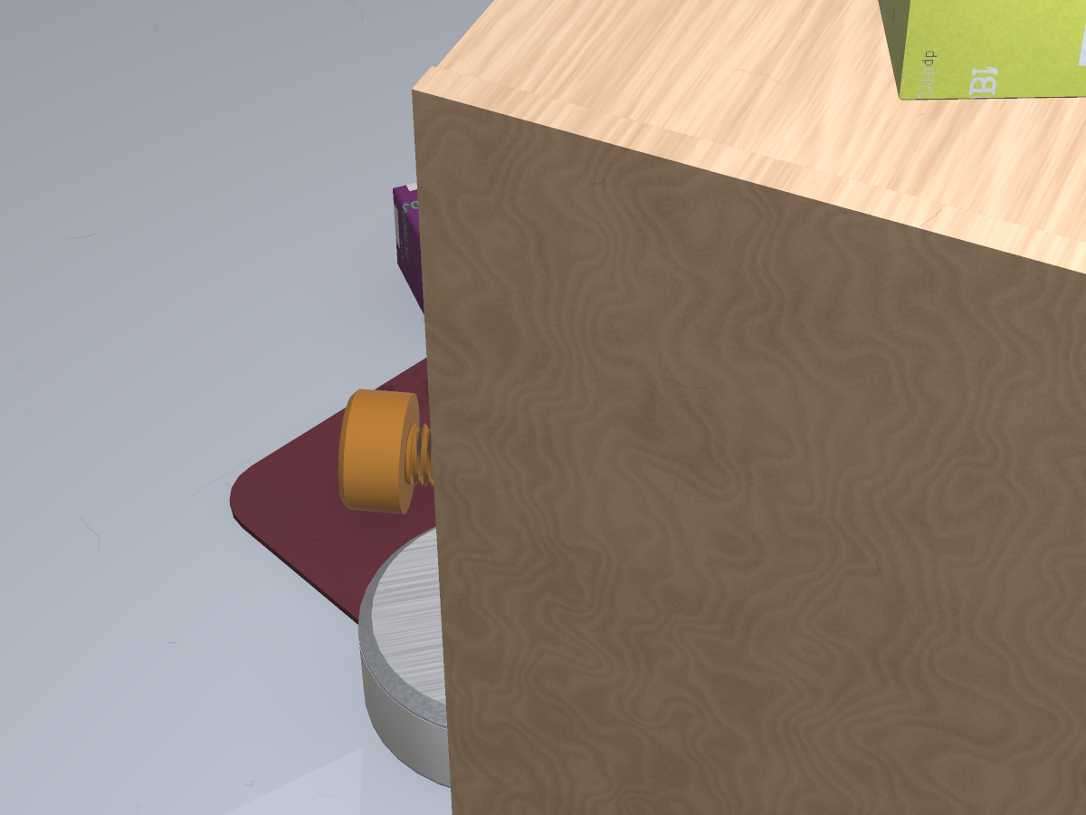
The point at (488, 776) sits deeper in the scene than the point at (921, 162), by 5 inches.
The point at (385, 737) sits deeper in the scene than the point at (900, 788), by 8 inches.
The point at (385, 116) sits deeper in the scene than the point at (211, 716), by 8 inches.
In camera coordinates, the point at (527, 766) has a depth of 20 inches.
